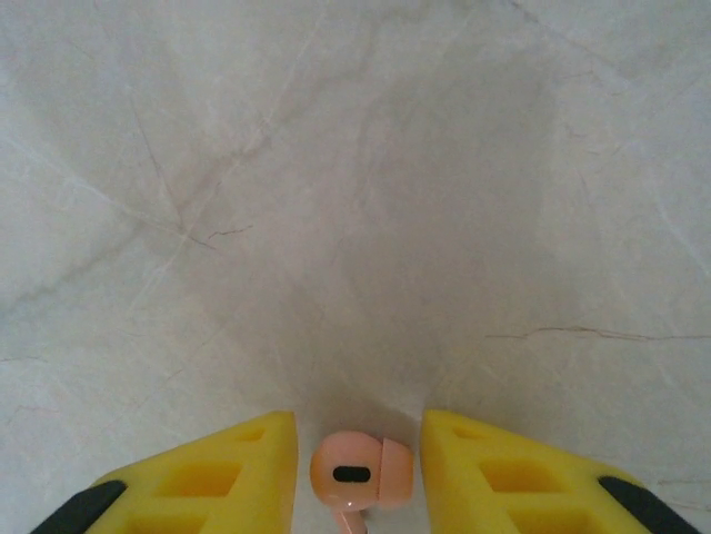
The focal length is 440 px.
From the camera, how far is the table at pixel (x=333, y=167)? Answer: 8.1 centimetres.
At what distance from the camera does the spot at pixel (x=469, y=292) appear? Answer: 8.3 centimetres.
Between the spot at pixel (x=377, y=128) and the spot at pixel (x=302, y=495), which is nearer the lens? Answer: The spot at pixel (x=377, y=128).
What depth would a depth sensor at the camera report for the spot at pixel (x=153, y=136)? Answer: 8.8 centimetres.
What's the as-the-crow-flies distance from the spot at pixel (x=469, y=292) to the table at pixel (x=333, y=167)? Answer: 3.5 centimetres.
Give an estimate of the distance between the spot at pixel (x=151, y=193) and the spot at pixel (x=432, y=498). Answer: 8.3 centimetres.
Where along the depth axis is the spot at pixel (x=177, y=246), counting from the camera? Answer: 9.4 centimetres.
